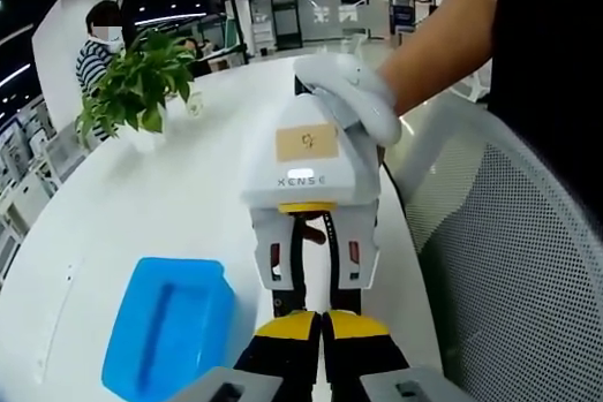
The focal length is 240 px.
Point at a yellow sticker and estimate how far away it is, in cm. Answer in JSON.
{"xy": [303, 142], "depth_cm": 9.8}
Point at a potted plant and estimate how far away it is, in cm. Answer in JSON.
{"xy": [151, 73], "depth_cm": 42.1}
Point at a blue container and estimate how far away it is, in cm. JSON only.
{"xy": [174, 316], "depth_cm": 22.5}
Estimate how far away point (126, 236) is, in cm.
33.1
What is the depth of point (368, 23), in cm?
471.1
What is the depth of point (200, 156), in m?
0.51
